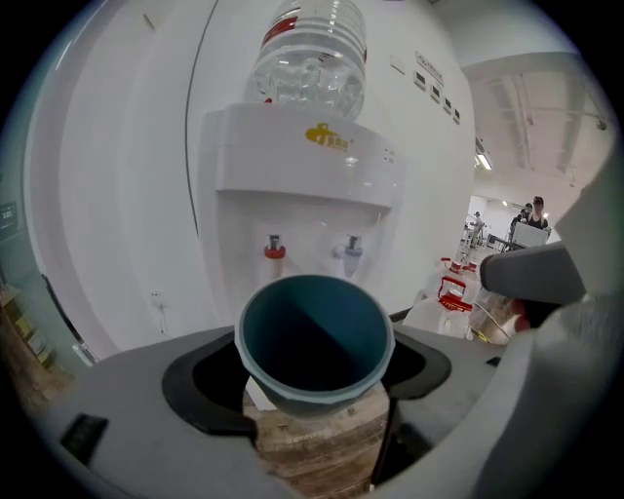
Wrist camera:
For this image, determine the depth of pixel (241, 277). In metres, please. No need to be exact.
0.21 metres
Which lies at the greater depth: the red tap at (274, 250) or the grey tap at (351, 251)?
the grey tap
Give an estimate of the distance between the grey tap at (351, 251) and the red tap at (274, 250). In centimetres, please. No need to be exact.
11 centimetres
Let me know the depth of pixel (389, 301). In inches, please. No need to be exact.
32 inches
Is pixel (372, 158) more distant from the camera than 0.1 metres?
yes
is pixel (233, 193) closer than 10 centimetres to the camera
no
